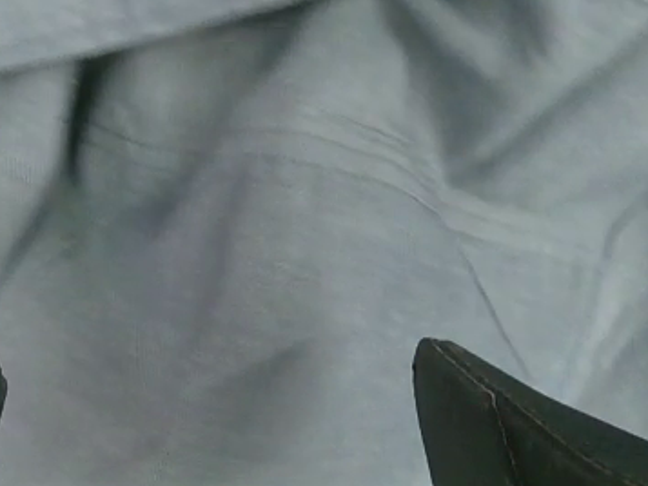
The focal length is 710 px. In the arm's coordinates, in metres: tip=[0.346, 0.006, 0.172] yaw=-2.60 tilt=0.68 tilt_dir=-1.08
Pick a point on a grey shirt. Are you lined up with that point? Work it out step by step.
Grey shirt: at (300, 109)
Spot straight below the gripper: (206, 319)
Error right in the image ≈ 0.022 m
Error up in the image ≈ 0.051 m
Image right, in the arm's axes = (cos(yaw), sin(yaw)) = (cos(-2.60), sin(-2.60)) = (-0.857, -0.516)
Image up, in the arm's axes = (-sin(yaw), cos(yaw)) = (0.516, -0.857)
Move = error right · image right + error up · image up = 0.022 · (-0.857, -0.516) + 0.051 · (0.516, -0.857) = (0.007, -0.055) m
New position = tip + move = (0.346, 0.006) + (0.007, -0.055) = (0.353, -0.049) m
Distance to move = √(0.007² + (-0.055)²) = 0.055 m
Lined up (within 0.02 m)? 0.055 ≥ 0.02, so no
